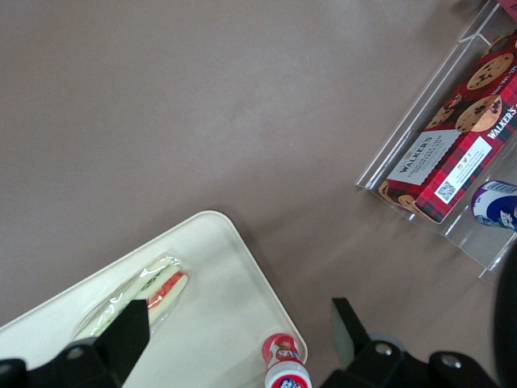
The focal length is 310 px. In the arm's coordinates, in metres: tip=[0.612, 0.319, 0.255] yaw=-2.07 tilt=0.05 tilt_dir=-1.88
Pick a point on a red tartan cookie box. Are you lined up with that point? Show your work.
Red tartan cookie box: at (454, 150)
Going straight down, the gripper lands at: (245, 212)
Gap right in the picture: about 0.211 m
Gap up in the picture: about 0.074 m
Picture right, in the arm's axes = (cos(yaw), sin(yaw)) = (cos(-2.07), sin(-2.07)) = (-0.479, -0.878)
Picture up, in the arm's axes = (-sin(yaw), cos(yaw)) = (0.878, -0.479)
Move = gap right * picture right + gap up * picture up = 0.211 * (-0.479, -0.878) + 0.074 * (0.878, -0.479) = (-0.036, -0.221) m
New position = tip + move = (0.612, 0.319) + (-0.036, -0.221) = (0.576, 0.098) m
Distance to move = sqrt((-0.036)^2 + (-0.221)^2) = 0.224 m
Lined up (within 0.02 m)? 0.224 >= 0.02, so no
